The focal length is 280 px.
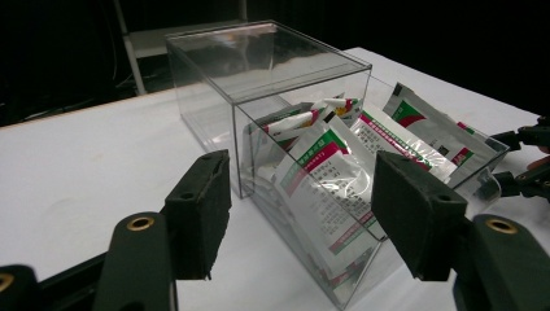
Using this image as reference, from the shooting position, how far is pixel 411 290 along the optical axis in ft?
0.90

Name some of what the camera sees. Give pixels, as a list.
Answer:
- box [273, 71]
- sachets [324, 161]
